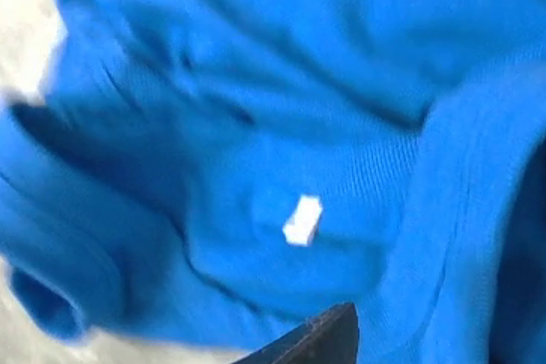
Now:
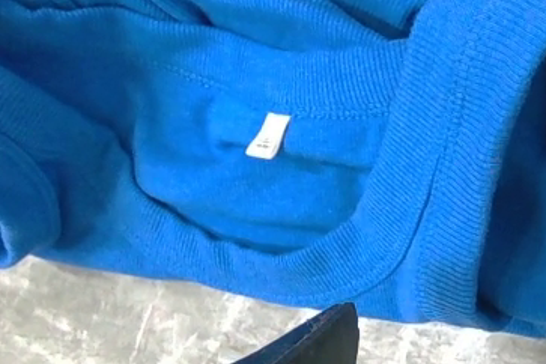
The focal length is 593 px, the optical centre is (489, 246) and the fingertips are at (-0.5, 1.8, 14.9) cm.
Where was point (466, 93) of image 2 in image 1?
[470, 181]
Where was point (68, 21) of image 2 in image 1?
[134, 131]
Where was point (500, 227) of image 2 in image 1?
[508, 298]
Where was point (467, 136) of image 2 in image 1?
[473, 217]
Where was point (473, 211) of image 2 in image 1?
[481, 280]
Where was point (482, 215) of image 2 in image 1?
[489, 284]
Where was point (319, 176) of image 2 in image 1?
[349, 254]
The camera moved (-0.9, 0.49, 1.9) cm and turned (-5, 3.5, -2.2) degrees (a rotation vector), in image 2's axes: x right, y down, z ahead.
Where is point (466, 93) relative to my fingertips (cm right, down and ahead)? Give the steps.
Same point in image 1: (470, 181)
Lens distortion: small
Corrected for the turn = (470, 181) rotated by (5, -3.5, 2.2) degrees = (437, 126)
Disparity in y = 126 - 93 = 33 px
Pixels from centre = 126 - 246 = -120 px
Depth = (focal length × move down - pixels from centre × move ahead) / disparity = (593 × 0.49 - (-120) × 1.9) / 33 = (290.57 - (-228)) / 33 = 518.57 / 33 = 15.7 cm
Right of the camera = (x - centre x) × depth / focal length = (466 - 489) × 15.7 / 593 = -0.6 cm
Down from the camera = (y - centre y) × depth / focal length = (93 - 246) × 15.7 / 593 = -4.1 cm
From the fingertips = (right, down, depth) - fingertips = (-0.6, -4.1, 15.7) - (-0.5, 1.8, 14.9) = (-0.1, -5.9, 0.8) cm
Would closing now pinch that exact spot? no
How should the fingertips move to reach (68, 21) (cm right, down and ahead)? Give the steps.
Same point in image 1: (134, 131)
Lens distortion: small
Corrected for the turn = (134, 131) rotated by (5, -3.5, 2.2) degrees = (80, 55)
Disparity in y = 55 - 21 = 34 px
Pixels from centre = 55 - 246 = -191 px
Depth = (focal length × move down - pixels from centre × move ahead) / disparity = (593 × 0.49 - (-191) × 1.9) / 34 = (290.57 - (-362.9)) / 34 = 653.47 / 34 = 19.2 cm
Right of the camera ≈ -13.9 cm
Down from the camera ≈ -7.4 cm
From the fingertips = (right, down, depth) - fingertips = (-13.9, -7.4, 19.2) - (-0.5, 1.8, 14.9) = (-13.4, -9.2, 4.3) cm
Would closing now pinch that exact spot? no
